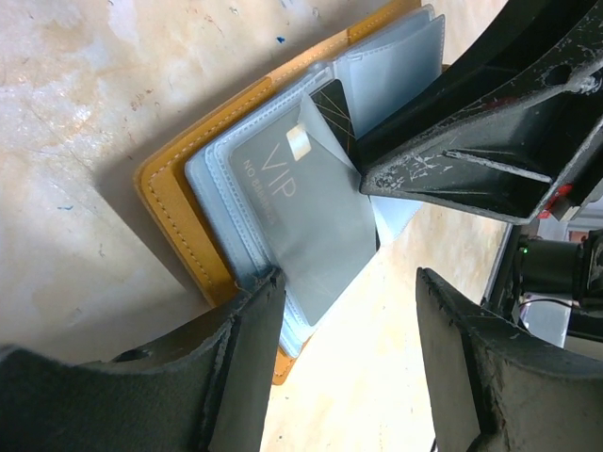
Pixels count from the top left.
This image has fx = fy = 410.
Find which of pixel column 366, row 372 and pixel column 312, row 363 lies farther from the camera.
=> pixel column 366, row 372
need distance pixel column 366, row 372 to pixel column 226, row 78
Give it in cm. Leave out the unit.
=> 16.6
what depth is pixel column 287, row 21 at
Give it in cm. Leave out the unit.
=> 15.5
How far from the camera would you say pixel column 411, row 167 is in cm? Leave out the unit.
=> 15.3
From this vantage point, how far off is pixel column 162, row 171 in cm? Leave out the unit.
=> 11.4
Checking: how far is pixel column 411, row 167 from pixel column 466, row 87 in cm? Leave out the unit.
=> 4.0
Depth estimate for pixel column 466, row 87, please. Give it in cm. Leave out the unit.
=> 15.5
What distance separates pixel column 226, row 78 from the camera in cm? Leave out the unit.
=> 13.8
